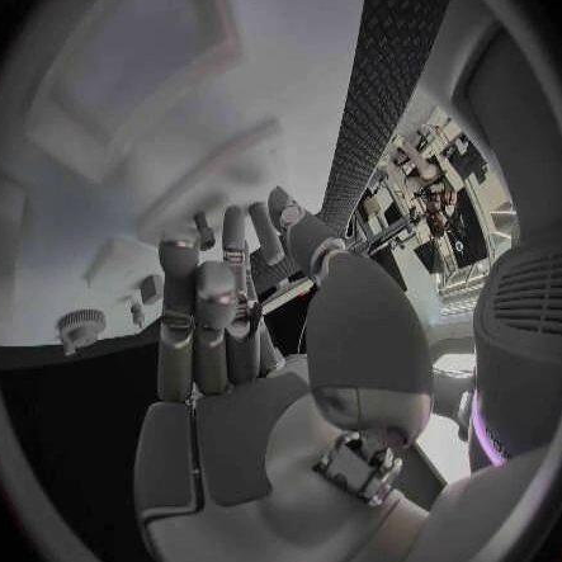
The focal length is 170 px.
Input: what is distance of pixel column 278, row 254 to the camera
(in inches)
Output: 5.0 inches
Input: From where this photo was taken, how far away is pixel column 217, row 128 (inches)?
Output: 2.8 inches
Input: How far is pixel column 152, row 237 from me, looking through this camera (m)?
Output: 0.103 meters
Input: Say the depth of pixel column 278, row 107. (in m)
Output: 0.075 meters
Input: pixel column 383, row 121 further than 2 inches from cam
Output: yes
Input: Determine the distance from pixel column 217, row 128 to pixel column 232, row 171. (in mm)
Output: 27 millimeters
